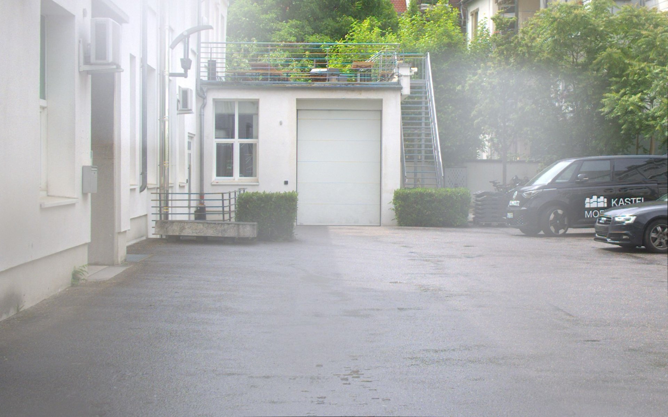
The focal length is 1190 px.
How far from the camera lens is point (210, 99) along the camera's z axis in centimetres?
3372

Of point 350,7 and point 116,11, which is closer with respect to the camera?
point 116,11

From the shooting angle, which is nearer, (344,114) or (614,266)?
(614,266)

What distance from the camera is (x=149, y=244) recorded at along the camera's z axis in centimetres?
2093

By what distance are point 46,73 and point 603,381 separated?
6.49 meters

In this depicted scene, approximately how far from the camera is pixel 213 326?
10758mm

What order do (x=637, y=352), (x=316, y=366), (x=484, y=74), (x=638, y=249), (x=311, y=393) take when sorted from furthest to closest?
(x=484, y=74), (x=638, y=249), (x=637, y=352), (x=316, y=366), (x=311, y=393)

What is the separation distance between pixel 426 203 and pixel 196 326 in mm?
21433

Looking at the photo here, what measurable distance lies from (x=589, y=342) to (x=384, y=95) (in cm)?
2463

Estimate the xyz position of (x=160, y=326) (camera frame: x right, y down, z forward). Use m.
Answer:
(-1.50, 1.07, 10.43)

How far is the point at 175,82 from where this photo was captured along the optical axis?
25.1 metres

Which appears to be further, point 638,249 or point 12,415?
point 638,249

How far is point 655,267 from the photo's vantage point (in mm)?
17683

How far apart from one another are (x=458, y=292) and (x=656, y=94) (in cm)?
2989

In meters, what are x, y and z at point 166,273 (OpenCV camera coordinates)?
(-2.12, 0.88, 15.29)

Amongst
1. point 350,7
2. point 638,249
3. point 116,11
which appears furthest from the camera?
point 350,7

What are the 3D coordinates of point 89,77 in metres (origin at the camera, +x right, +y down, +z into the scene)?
(-2.83, -1.47, 13.97)

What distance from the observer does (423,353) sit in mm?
9233

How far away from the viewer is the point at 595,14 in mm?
39865

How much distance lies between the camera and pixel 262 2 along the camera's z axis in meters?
60.7

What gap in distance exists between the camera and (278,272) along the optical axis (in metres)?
16.4

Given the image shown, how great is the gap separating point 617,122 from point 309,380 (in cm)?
3362

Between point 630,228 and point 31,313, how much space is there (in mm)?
13837
